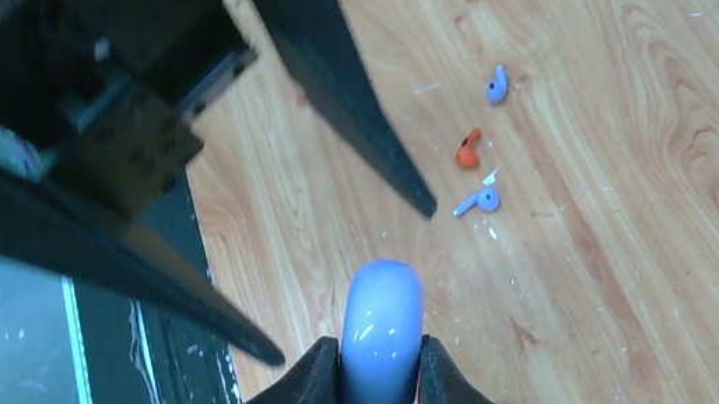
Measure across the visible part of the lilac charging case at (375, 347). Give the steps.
True size ≈ 1.9 cm
Edge pixels: (342, 344), (418, 353)
Apparent size = √((418 − 342)² + (353 − 344)²) = 77 px
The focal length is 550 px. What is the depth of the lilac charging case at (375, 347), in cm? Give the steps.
Depth = focal length × true size ÷ apparent size = 550 × 1.9 ÷ 77 = 13.6 cm
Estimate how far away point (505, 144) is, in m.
0.40
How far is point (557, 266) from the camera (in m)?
0.37
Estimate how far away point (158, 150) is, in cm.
18.1
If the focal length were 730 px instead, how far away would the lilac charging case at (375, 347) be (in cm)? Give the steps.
Depth = focal length × true size ÷ apparent size = 730 × 1.9 ÷ 77 = 18.0 cm
